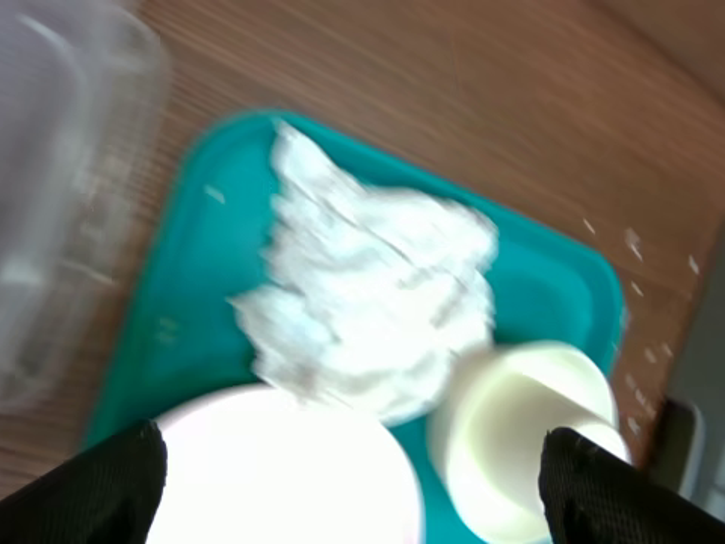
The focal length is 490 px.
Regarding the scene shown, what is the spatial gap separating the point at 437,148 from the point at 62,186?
0.669 ft

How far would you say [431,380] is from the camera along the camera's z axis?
0.277 metres

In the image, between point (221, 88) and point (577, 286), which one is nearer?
point (221, 88)

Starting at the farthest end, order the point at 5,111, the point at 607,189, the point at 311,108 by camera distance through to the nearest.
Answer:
the point at 607,189
the point at 311,108
the point at 5,111

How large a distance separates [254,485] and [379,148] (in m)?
0.202

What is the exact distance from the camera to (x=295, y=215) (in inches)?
10.28

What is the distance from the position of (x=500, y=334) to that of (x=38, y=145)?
279 millimetres

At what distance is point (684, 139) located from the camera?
0.382 m

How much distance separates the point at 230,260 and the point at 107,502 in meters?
0.190

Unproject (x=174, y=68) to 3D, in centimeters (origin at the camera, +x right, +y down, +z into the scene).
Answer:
(-9.4, -10.2, 24.4)

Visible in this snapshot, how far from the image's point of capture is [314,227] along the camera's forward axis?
0.852 feet

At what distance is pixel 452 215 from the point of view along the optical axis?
0.274m

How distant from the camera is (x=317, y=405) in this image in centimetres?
25.6

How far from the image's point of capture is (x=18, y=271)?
223 millimetres

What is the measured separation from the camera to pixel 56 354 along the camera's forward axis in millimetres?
232

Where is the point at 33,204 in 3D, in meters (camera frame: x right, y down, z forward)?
(-0.152, -0.031, 0.223)

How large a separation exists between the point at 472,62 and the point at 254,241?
176 mm

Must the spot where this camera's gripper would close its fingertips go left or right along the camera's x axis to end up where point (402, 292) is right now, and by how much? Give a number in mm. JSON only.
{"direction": "right", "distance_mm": 23}

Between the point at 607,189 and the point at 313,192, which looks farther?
the point at 607,189

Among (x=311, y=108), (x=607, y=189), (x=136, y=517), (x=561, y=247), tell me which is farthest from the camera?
(x=607, y=189)

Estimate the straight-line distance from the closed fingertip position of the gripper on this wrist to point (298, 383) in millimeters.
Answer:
156

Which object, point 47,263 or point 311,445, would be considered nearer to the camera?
point 47,263

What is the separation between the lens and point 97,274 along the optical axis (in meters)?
0.236

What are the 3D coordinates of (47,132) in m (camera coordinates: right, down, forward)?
(-0.146, -0.065, 0.223)

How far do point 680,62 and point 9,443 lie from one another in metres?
0.484

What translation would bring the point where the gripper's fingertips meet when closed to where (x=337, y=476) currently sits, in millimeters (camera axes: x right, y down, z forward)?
(-12, 84, 187)

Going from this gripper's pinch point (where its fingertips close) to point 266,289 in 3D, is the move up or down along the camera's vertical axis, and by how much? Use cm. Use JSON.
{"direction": "up", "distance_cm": 2.5}
